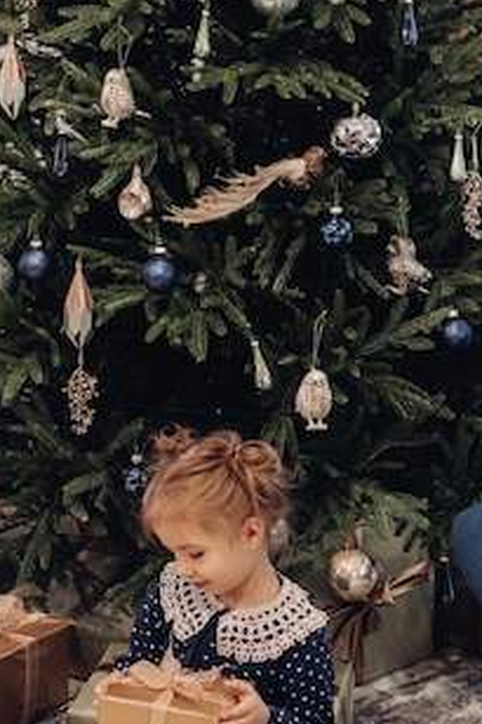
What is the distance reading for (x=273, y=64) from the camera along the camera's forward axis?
7.51 ft

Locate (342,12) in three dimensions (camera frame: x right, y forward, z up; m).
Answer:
(0.15, 2.27, 0.51)

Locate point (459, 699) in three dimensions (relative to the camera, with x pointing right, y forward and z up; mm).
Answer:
(362, 2614, -559)

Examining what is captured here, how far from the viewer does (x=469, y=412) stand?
2644mm

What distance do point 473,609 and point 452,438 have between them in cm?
36

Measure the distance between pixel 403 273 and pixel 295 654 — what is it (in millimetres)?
630

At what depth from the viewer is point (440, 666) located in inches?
108

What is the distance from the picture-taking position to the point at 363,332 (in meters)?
2.36

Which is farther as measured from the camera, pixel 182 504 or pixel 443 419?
pixel 443 419

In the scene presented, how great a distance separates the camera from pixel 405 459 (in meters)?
2.62

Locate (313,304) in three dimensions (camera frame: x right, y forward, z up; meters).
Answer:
(0.11, 2.45, 0.09)

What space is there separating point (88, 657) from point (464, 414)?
29.2 inches

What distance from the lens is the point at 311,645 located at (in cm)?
207

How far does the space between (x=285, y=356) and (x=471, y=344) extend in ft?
1.26

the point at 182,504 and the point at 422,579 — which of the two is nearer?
the point at 182,504

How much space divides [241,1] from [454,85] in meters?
0.36

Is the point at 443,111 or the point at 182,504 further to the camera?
the point at 443,111

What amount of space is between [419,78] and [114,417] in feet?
2.33

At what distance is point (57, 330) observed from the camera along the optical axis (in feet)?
7.95

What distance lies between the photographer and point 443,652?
2.82 meters

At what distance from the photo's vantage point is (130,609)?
2499 millimetres
